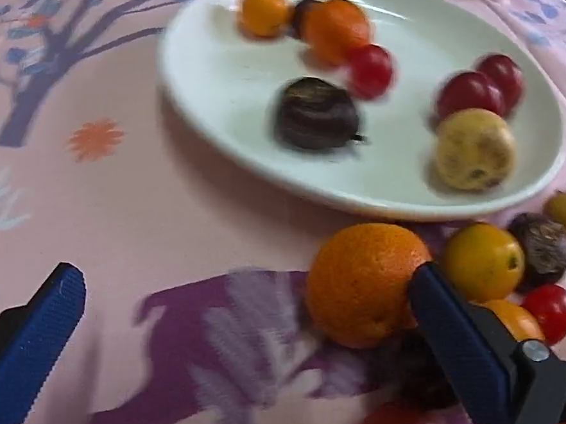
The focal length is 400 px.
If a depth cutoff kept only the closer of the big orange @ (363, 290) and the dark passion fruit @ (315, 121), would the big orange @ (363, 290) be cut out?
A) no
B) yes
-> A)
Using the usual image convention with the origin at the top-left corner, which has a smaller row index: the big orange @ (363, 290) or the dark passion fruit @ (315, 121)?
A) the big orange
B) the dark passion fruit
-> B)
